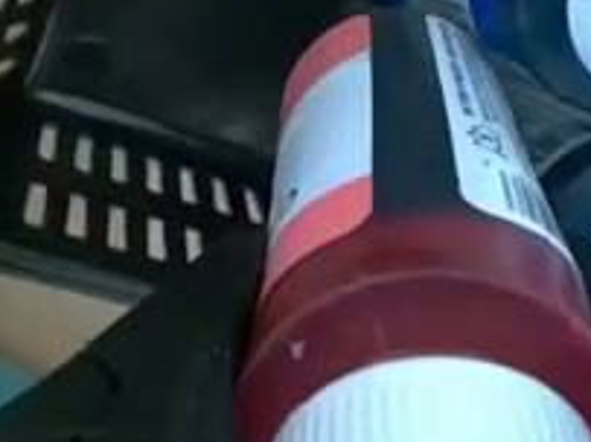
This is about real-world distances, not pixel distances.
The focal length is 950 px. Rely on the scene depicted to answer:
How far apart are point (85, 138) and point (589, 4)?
10.4 cm

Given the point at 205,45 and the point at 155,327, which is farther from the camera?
the point at 205,45

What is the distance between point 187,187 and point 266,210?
0.66 inches

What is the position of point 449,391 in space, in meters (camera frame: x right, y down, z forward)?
(0.011, 0.012, 0.068)

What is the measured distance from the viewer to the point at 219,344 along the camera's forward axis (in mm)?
79

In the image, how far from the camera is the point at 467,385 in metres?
0.069

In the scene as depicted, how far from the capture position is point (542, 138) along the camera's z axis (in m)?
0.143

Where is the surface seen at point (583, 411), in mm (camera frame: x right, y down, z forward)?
(23, 15, 77)

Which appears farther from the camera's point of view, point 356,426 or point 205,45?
point 205,45

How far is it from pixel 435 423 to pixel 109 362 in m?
0.026

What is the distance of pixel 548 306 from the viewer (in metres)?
0.076

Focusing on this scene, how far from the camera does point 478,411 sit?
6.7cm

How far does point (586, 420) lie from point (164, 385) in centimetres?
3.4

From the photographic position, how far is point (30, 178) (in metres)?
0.161

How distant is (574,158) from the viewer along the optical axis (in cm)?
13.8

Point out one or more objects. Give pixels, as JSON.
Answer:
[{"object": "red band", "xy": [411, 295]}]

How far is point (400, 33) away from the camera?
0.127 meters

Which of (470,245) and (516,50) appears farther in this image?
(516,50)
